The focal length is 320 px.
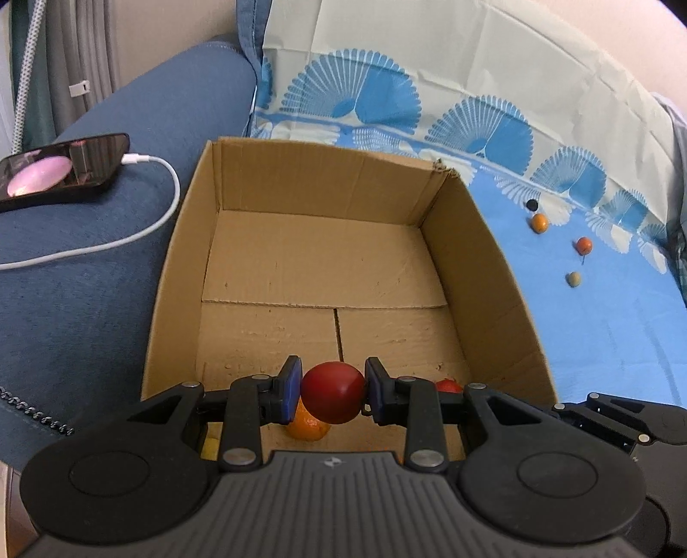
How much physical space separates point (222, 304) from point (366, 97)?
1.579ft

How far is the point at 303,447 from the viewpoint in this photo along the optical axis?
0.235 m

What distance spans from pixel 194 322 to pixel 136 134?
192mm

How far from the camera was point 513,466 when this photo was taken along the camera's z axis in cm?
5.2

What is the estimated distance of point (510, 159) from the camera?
0.611 meters

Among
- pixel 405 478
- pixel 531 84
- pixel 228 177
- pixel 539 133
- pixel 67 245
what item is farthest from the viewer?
pixel 539 133

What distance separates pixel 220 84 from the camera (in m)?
0.375

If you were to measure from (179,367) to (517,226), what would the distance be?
584mm

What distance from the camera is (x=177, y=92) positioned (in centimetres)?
30.9

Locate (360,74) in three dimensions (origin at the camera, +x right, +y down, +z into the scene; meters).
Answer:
(0.047, -0.399, 0.502)

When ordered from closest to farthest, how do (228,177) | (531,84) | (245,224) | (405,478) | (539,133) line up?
(405,478) → (228,177) → (245,224) → (531,84) → (539,133)

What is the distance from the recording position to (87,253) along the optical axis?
0.545ft

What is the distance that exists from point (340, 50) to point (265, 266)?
0.440 meters

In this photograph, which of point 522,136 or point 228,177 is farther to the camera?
point 522,136

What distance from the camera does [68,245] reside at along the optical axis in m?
0.156

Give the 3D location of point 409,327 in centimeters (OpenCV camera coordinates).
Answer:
(7.8, 4.2, 32.7)

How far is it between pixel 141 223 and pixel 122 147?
0.066 meters

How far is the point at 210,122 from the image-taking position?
329 mm

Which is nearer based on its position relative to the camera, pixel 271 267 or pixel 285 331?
pixel 285 331

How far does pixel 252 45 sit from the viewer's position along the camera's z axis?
1.473 ft

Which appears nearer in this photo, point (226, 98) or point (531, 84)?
point (226, 98)

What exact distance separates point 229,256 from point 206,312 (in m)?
0.071

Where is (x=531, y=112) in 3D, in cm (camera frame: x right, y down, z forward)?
(43.4, -38.7, 52.7)
